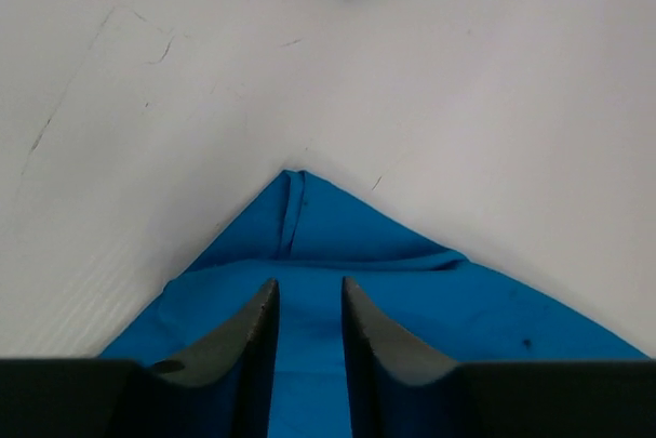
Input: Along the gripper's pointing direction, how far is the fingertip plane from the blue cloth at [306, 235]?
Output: 9.5 centimetres.
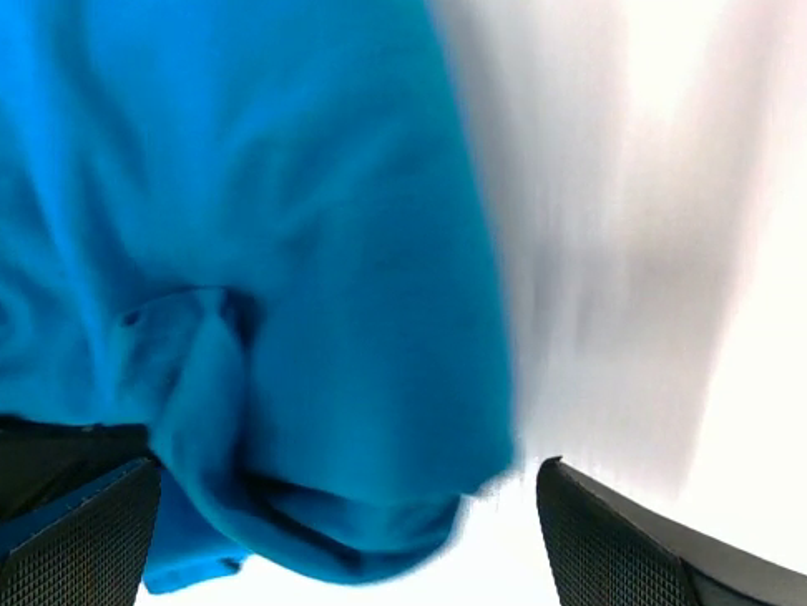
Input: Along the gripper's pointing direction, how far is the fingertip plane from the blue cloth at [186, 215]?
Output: 5.5 centimetres.
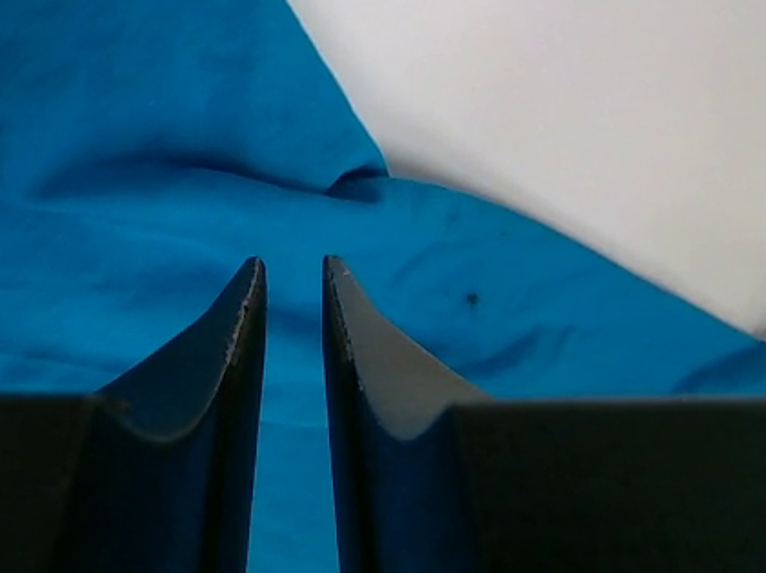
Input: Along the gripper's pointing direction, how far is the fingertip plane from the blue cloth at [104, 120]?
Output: 7.1 centimetres.
